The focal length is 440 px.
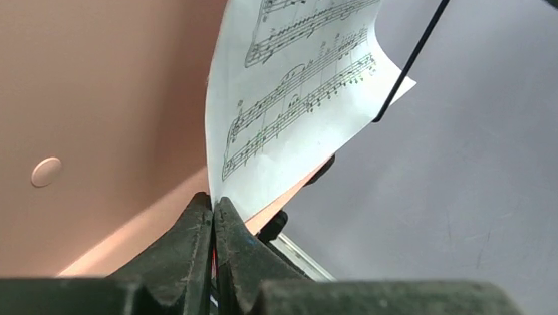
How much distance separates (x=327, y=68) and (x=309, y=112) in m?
0.022

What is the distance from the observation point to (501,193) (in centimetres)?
54.4

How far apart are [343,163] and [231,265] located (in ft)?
1.880

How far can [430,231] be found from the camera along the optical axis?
2.036ft

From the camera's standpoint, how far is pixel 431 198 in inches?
23.49

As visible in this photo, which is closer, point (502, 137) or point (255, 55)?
point (255, 55)

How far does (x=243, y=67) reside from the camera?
136 millimetres

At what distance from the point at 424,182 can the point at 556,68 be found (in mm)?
196

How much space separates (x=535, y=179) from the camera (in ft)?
1.699

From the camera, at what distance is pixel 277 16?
13.9 cm

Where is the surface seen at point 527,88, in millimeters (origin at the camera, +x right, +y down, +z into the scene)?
(254, -71, 483)

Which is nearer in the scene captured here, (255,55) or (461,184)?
(255,55)

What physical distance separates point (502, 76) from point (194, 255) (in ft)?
1.590

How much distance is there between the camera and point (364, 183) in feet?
2.114

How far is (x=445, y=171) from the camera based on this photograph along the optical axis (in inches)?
22.46

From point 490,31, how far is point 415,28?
0.074 metres

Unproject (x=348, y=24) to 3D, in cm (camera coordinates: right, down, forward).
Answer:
(3.0, -5.9, 19.9)

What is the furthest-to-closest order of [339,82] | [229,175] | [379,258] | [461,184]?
[379,258]
[461,184]
[339,82]
[229,175]

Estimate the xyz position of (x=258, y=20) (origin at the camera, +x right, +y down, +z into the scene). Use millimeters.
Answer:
(-7, -41, 131)

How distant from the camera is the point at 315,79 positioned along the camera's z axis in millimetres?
199

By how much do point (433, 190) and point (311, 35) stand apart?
0.467 meters

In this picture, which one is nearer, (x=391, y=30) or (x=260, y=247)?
(x=260, y=247)

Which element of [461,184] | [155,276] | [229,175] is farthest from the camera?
[461,184]
